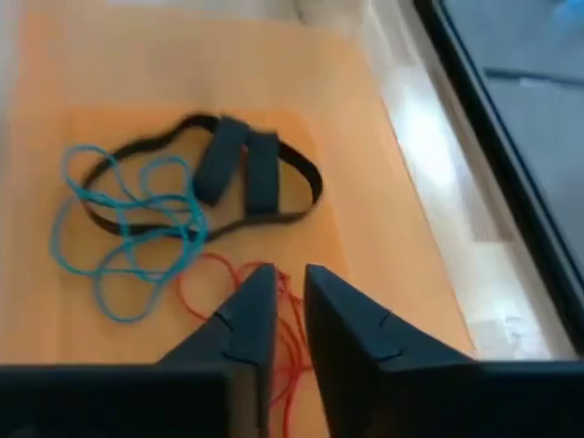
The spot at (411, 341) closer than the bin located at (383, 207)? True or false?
true
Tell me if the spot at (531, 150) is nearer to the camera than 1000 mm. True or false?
false
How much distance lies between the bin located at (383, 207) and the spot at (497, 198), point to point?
~11 cm
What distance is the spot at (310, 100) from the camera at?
~30 cm
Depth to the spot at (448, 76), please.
~38 cm
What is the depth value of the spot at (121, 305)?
~20 cm
